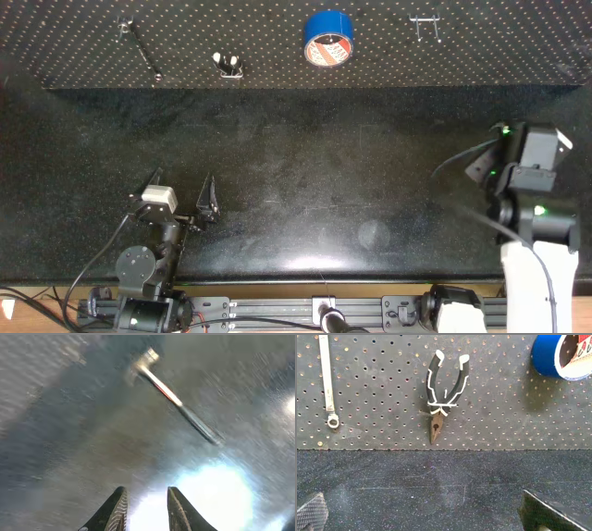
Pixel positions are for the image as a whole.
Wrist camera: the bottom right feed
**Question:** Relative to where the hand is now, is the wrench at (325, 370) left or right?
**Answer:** left

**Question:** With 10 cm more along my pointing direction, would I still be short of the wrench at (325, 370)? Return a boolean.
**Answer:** true

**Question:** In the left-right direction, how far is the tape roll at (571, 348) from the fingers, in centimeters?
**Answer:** 23.6 cm to the right

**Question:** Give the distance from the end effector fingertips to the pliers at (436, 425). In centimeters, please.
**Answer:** around 26.7 cm

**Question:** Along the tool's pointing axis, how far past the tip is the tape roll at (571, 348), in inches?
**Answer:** around 11.9 in

